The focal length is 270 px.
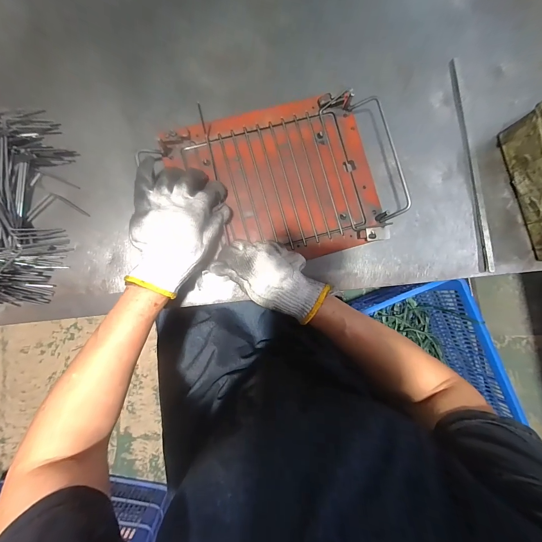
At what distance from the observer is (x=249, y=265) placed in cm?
31.6

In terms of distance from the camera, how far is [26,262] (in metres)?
0.38

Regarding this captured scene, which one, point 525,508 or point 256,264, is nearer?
point 525,508

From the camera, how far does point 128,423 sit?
1046mm

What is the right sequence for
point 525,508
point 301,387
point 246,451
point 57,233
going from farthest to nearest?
point 57,233 > point 301,387 > point 246,451 > point 525,508

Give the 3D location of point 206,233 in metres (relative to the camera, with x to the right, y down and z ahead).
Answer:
(-0.083, -0.048, 0.349)

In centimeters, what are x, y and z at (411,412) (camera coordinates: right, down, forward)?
(16.9, 17.1, 32.4)

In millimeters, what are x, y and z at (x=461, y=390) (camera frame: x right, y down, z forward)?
(204, 128, 289)

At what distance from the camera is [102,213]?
0.41 m

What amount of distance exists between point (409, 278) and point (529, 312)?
3.728 feet

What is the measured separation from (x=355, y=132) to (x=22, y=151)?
1.606ft

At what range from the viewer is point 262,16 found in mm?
449

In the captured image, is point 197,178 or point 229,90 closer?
point 197,178

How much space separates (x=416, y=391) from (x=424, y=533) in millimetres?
161

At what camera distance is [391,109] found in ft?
1.43

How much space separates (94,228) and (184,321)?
0.23 m

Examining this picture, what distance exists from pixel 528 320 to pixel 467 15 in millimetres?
1184

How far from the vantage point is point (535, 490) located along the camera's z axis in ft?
0.61

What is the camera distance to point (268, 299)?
0.33 m

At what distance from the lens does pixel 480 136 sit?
0.44 m

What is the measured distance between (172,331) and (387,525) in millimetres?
455

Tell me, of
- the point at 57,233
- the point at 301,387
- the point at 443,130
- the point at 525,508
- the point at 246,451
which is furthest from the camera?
the point at 443,130

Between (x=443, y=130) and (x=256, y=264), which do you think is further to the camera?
(x=443, y=130)
